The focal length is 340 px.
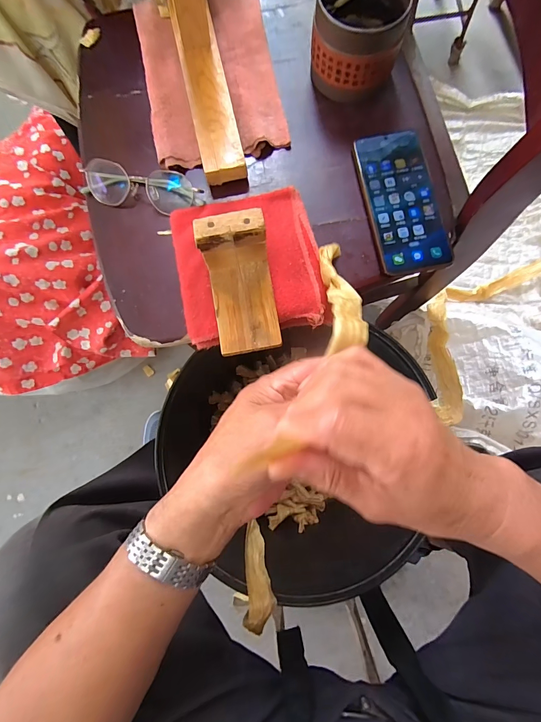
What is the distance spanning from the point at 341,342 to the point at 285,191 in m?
0.219

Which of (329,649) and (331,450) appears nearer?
(331,450)

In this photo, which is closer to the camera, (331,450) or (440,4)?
(331,450)

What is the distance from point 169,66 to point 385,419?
18.98 inches

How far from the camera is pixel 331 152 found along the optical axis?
386 mm

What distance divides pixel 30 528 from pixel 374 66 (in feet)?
1.814

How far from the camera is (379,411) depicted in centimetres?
16.8

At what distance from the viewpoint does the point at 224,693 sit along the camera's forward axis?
0.324 meters

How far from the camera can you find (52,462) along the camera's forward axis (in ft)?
2.534

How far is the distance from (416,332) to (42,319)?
0.661m

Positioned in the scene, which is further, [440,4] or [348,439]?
[440,4]

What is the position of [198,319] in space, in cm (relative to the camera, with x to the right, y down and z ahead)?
(-7.4, -4.4, 35.3)

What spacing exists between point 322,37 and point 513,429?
1.953 feet

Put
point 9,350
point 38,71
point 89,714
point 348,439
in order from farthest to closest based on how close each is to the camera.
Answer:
point 9,350 → point 38,71 → point 89,714 → point 348,439

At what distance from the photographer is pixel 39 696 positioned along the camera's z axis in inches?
7.81

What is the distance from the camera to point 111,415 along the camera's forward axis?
791 mm

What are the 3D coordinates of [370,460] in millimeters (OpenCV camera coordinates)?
(48, 47, 161)

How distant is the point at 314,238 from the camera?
0.364 metres

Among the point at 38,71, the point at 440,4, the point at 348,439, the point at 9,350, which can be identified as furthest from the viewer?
the point at 440,4

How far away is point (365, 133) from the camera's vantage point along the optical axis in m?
0.380

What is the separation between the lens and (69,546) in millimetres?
293

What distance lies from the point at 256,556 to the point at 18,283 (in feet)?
1.999

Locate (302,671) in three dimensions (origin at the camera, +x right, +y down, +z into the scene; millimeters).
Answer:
(36, 346, 378)
